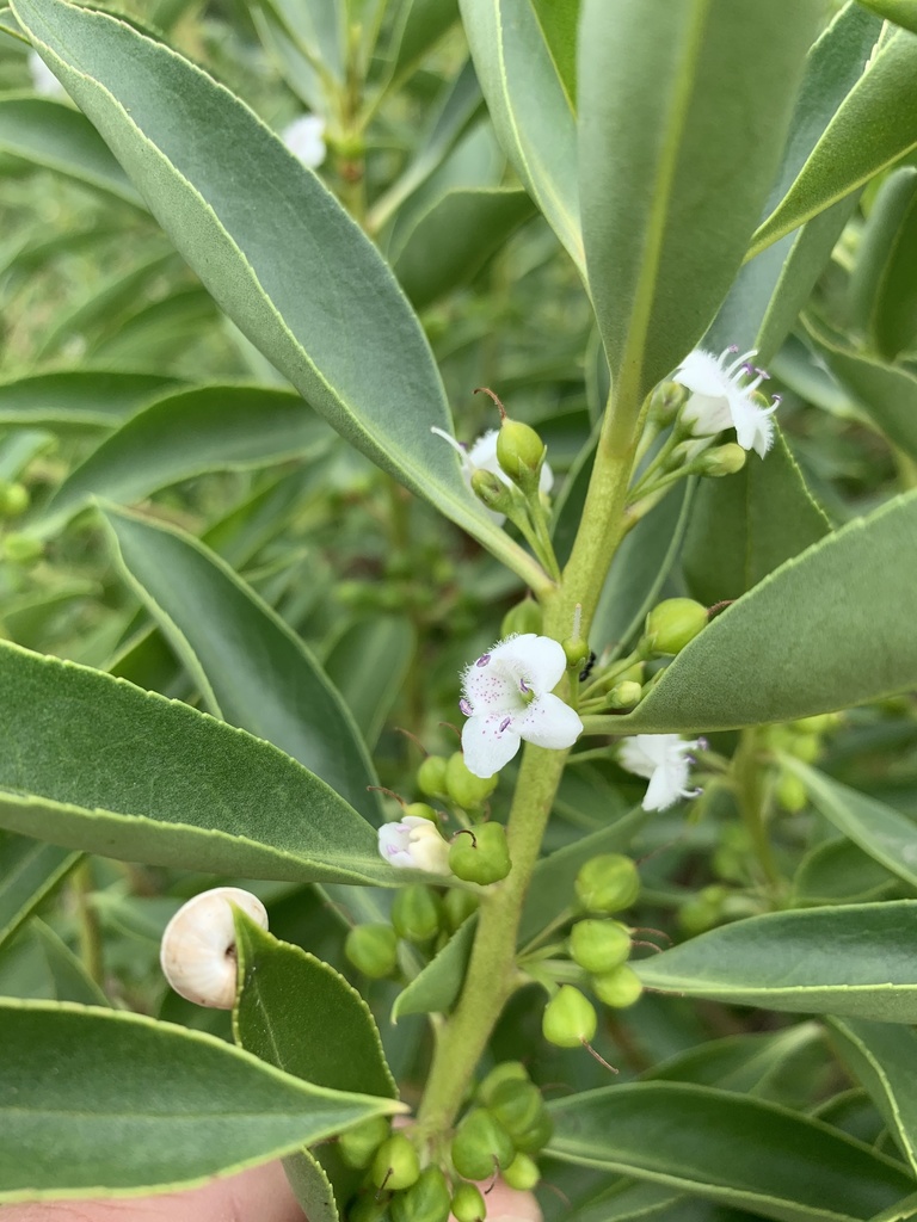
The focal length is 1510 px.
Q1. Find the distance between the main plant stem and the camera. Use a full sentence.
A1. The main plant stem is at a depth of 15.5cm.

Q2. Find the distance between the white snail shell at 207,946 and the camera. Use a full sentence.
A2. The white snail shell at 207,946 is at a depth of 14.6cm.

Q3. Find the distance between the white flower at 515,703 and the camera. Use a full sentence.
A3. The white flower at 515,703 is at a depth of 14.8cm.

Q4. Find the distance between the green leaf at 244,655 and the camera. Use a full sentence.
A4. The green leaf at 244,655 is at a depth of 18.0cm.

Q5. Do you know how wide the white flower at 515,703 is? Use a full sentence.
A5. The breadth of the white flower at 515,703 is about 1.2cm.

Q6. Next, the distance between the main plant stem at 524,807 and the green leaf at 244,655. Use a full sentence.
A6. Measured point to point, the main plant stem at 524,807 and the green leaf at 244,655 are 4.3cm apart.

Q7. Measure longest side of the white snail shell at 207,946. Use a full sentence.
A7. At its longest, the white snail shell at 207,946 measures roughly 1.2cm.

